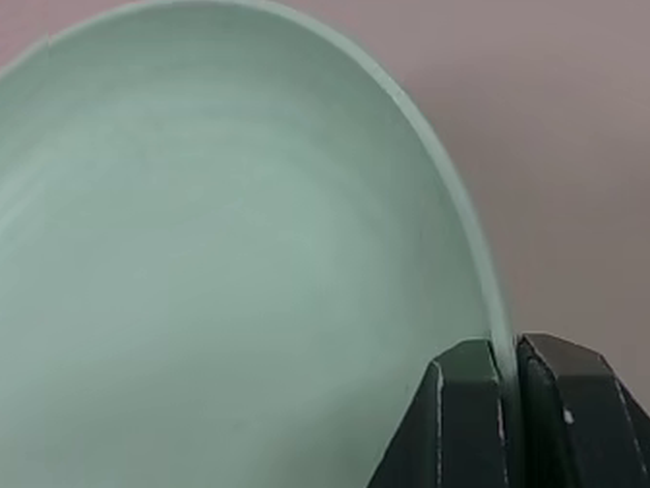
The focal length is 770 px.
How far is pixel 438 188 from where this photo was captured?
114mm

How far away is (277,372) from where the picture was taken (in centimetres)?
13.3

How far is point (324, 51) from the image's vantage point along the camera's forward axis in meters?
0.139

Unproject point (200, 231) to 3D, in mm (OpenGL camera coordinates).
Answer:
(-24, 2, -157)

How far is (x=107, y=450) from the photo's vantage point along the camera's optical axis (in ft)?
0.502

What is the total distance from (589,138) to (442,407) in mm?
164

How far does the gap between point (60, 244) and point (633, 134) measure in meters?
0.156

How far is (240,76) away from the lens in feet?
0.505

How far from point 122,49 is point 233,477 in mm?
95

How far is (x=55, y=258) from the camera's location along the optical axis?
0.598 ft

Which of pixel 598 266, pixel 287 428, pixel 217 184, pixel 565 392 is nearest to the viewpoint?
pixel 565 392

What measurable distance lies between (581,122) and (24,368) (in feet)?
0.542

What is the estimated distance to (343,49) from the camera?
5.36 inches

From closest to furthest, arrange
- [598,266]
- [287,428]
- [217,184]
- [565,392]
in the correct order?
1. [565,392]
2. [287,428]
3. [217,184]
4. [598,266]

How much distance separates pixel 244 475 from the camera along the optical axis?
0.426ft

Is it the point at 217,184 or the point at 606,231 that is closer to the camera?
the point at 217,184

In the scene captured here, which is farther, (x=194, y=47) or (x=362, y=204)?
(x=194, y=47)

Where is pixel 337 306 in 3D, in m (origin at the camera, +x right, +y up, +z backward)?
(0.002, -0.011, -0.129)

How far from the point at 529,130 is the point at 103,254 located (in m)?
0.132

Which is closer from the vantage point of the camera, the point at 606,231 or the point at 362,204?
the point at 362,204

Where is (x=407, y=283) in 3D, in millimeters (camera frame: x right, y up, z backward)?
(13, -6, -120)

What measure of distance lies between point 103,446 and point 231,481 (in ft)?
0.118

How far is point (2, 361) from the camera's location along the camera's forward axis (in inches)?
7.18
